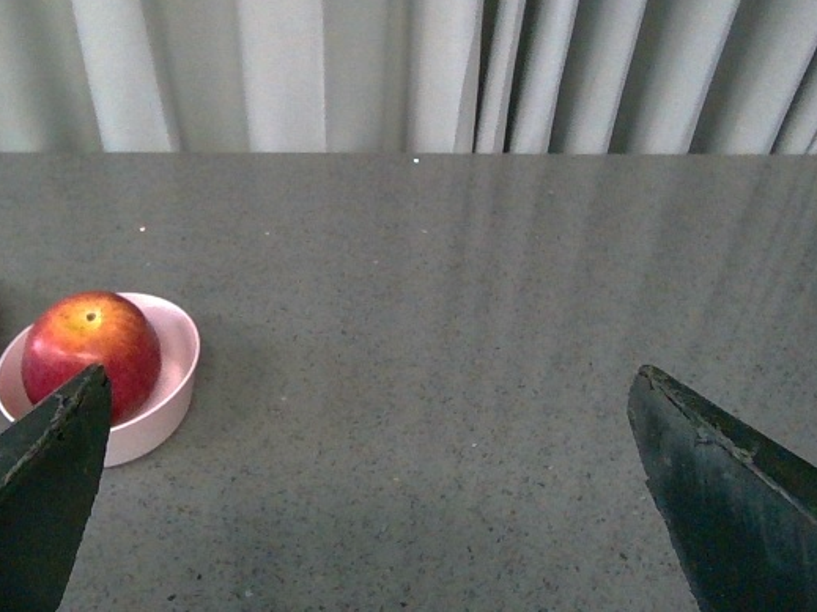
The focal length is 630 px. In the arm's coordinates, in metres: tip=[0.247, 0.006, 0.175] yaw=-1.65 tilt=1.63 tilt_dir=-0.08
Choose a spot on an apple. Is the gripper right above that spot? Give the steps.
Apple: pixel (92, 328)
Going straight down, the gripper lands: below the picture
Error right in the picture ≈ -0.139 m
Error up in the picture ≈ 0.213 m
Picture right, in the arm's axes = (cos(yaw), sin(yaw)) = (cos(-1.65), sin(-1.65)) = (-0.079, -0.997)
Picture up, in the arm's axes = (-sin(yaw), cos(yaw)) = (0.997, -0.079)
Move = error right × picture right + error up × picture up = -0.139 × (-0.079, -0.997) + 0.213 × (0.997, -0.079) = (0.223, 0.122) m
Goal = tip + move = (0.247, 0.006) + (0.223, 0.122) = (0.470, 0.128) m
Length of the move = √(0.223² + 0.122²) = 0.254 m
Lined up (within 0.02 m)? 0.254 ≥ 0.02, so no
